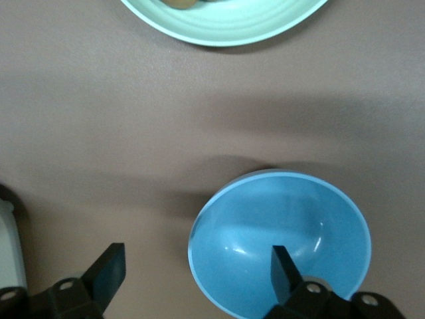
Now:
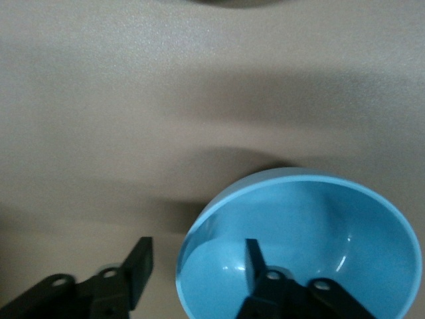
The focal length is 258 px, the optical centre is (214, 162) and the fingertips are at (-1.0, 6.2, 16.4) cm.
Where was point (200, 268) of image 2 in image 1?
[206, 246]
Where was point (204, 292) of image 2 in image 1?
[209, 266]
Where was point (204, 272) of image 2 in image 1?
[209, 249]
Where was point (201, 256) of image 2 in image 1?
[207, 237]
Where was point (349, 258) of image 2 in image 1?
[323, 241]
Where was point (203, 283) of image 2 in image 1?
[208, 258]
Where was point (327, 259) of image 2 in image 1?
[307, 241]
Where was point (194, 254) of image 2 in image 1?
[200, 236]
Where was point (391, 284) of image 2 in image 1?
[352, 260]
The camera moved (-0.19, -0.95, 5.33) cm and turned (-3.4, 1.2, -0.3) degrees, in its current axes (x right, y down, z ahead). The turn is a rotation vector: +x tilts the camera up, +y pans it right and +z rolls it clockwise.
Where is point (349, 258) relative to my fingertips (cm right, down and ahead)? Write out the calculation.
Match in image 1: (323, 241)
Lens distortion: small
With the camera's turn undone = (323, 241) rotated by (3.4, -1.2, 0.3) degrees = (315, 224)
Disparity in x = 315 - 349 = -34 px
Pixels from centre = 315 - 214 = 101 px
Depth = (focal length * move right - pixels from centre * move ahead) / disparity = (258 * (-0.19) - 101 * 5.33) / (-34) = (-49.02 - 538.33) / (-34) = -587.35 / (-34) = 17.3 cm
Right of the camera ≈ 9.2 cm
Down from the camera ≈ 6.5 cm
Offset = (right, down, depth) - fingertips = (9.2, 6.5, 17.3) - (-1.0, 6.2, 16.4) = (10.2, 0.3, 0.9) cm
If I closed now, would that point be between the fingertips? no
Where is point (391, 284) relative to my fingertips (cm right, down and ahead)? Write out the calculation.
Match in image 1: (352, 260)
Lens distortion: small
With the camera's turn undone = (352, 260) rotated by (3.4, -1.2, 0.3) degrees = (342, 243)
Disparity in x = 342 - 391 = -49 px
Pixels from centre = 342 - 214 = 128 px
Depth = (focal length * move right - pixels from centre * move ahead) / disparity = (258 * (-0.19) - 128 * 5.33) / (-49) = (-49.02 - 682.24) / (-49) = -731.26 / (-49) = 14.9 cm
Right of the camera = (x - centre x) * depth / focal length = (391 - 214) * 14.9 / 258 = 10.2 cm
Down from the camera = (y - centre y) * depth / focal length = (284 - 162) * 14.9 / 258 = 7.0 cm
Offset = (right, down, depth) - fingertips = (10.2, 7.0, 14.9) - (-1.0, 6.2, 16.4) = (11.2, 0.8, -1.5) cm
If I closed now, would that point be between the fingertips? no
